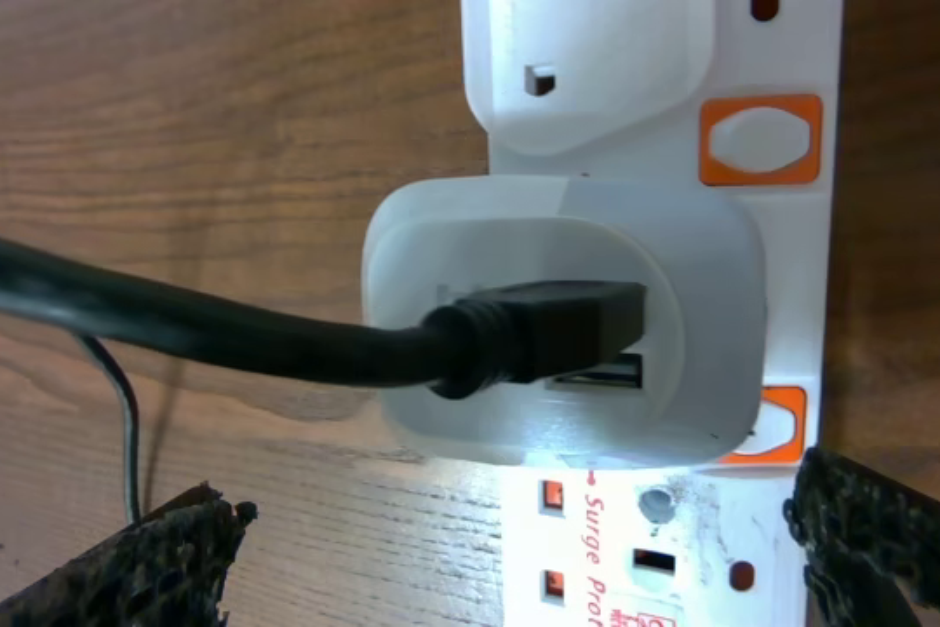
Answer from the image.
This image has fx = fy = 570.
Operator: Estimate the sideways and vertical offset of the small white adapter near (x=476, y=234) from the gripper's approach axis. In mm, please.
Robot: left: 2 millimeters; up: 46 millimeters
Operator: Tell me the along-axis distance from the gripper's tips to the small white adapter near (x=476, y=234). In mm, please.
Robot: 13 millimeters
